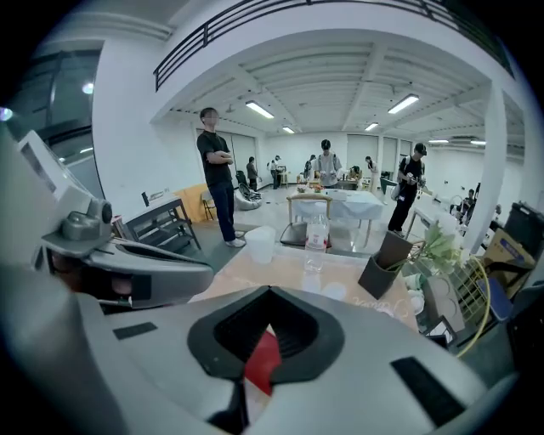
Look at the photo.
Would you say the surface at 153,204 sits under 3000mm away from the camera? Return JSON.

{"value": true}

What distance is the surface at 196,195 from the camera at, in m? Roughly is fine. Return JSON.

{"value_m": 2.76}

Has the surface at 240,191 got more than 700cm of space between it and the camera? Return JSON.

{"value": false}

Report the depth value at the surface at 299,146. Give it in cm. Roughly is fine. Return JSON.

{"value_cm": 495}

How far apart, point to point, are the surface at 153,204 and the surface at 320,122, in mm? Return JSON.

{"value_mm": 5471}

